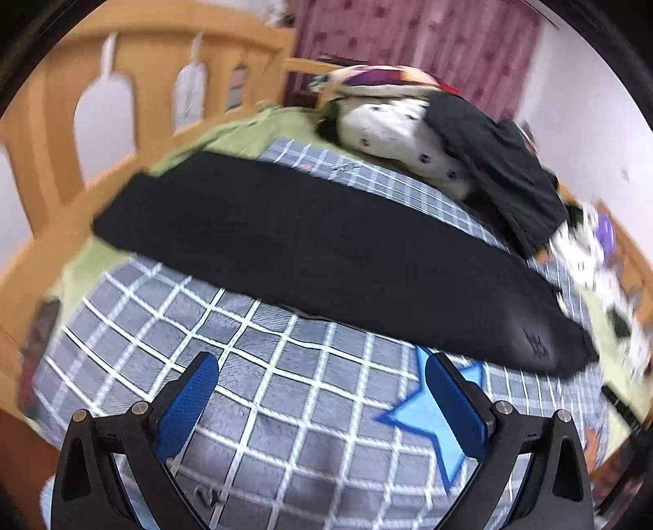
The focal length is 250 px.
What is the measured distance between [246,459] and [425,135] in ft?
2.303

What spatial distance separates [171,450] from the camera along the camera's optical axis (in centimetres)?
5.8

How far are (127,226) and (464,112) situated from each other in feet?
2.480

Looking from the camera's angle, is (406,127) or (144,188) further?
(406,127)

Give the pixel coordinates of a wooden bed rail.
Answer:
(53, 122)

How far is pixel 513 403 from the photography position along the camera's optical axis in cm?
21.4

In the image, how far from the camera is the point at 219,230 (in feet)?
0.973

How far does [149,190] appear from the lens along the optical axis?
309 millimetres

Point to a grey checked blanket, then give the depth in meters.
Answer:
(286, 407), 0.185 meters

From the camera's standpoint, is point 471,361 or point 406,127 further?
point 406,127

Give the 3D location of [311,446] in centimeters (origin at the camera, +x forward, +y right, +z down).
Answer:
(16.5, -0.9, 12.6)

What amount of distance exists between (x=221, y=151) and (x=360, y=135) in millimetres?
364

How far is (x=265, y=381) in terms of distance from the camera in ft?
0.652

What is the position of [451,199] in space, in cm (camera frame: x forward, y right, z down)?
(55.2, 32.5, -21.0)

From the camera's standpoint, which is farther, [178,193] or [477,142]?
[477,142]

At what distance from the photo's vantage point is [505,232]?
524mm

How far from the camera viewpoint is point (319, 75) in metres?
0.746

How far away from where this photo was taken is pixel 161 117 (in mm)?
335

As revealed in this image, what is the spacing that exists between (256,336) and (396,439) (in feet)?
0.521
